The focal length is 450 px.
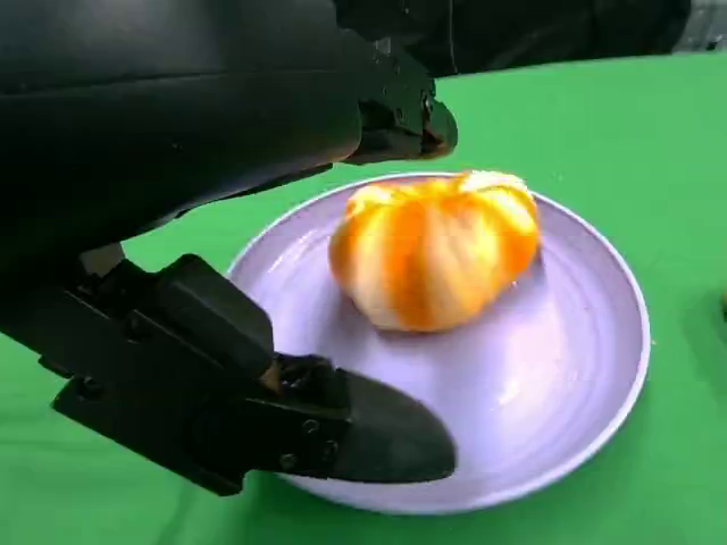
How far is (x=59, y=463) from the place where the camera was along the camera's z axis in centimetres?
19.3

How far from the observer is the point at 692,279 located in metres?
0.229

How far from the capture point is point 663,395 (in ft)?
0.606

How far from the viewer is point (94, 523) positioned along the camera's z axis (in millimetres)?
173

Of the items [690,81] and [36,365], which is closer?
[36,365]

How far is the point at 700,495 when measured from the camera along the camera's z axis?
0.513ft

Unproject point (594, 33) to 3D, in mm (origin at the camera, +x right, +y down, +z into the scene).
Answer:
(356, -383, 700)

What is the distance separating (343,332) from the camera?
0.742 feet

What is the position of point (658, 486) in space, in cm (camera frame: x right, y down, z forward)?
(10.5, 7.7, 16.0)

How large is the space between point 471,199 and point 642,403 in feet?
0.366

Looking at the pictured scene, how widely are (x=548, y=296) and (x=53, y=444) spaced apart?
0.797 ft

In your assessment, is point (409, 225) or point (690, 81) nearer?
point (409, 225)

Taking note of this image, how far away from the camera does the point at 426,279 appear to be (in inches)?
7.65

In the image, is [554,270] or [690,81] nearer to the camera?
[554,270]

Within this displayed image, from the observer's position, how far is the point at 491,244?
199mm

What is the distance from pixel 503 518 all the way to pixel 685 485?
67 mm

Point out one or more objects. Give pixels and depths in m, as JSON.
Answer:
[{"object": "plate", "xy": [568, 387], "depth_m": 0.188}, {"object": "bread", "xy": [437, 245], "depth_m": 0.192}]

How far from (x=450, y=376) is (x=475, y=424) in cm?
2.5
